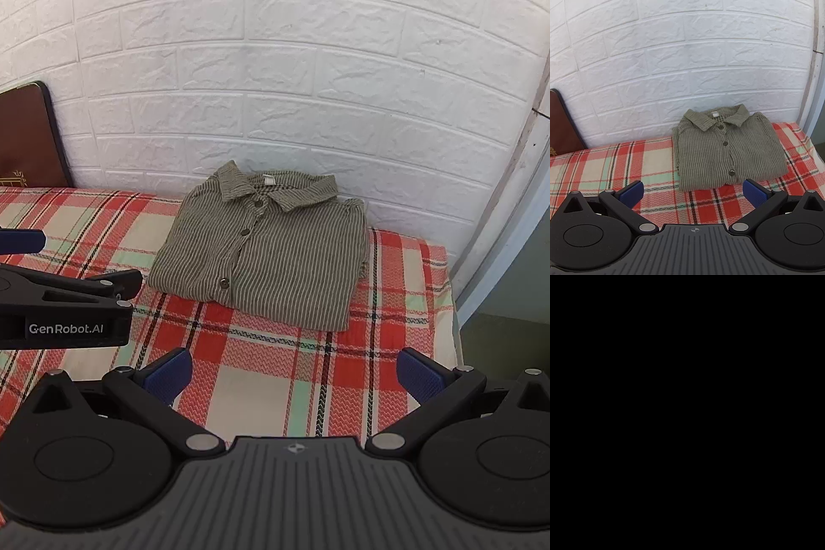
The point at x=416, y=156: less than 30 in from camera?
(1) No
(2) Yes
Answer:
2
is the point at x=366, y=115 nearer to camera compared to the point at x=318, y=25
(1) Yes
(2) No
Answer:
2
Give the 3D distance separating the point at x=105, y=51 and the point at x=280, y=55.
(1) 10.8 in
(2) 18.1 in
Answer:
1
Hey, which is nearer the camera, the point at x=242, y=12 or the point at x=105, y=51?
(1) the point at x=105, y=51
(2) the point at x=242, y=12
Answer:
2
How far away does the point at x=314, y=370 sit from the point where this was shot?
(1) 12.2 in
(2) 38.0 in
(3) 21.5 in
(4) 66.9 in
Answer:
1
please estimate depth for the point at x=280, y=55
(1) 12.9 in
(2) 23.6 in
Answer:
1
